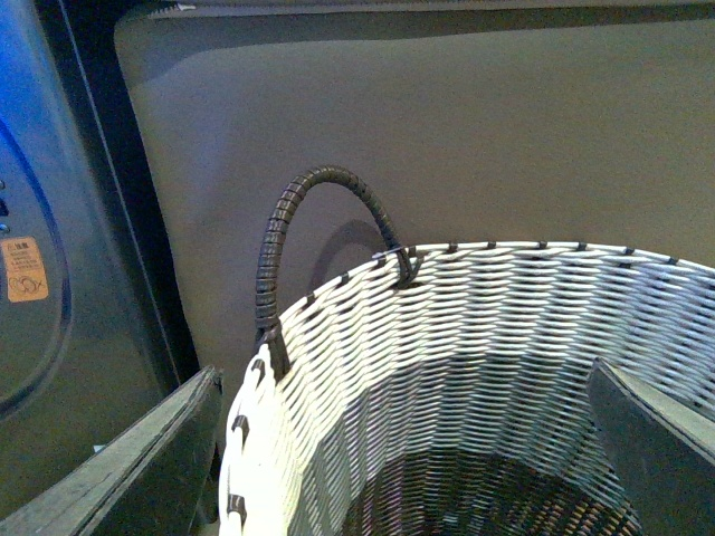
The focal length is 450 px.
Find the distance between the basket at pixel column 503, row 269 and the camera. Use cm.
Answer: 37.3
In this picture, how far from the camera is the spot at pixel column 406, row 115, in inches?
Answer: 12.9
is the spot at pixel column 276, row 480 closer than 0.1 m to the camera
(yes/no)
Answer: no
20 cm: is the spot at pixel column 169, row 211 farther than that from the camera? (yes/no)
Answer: yes
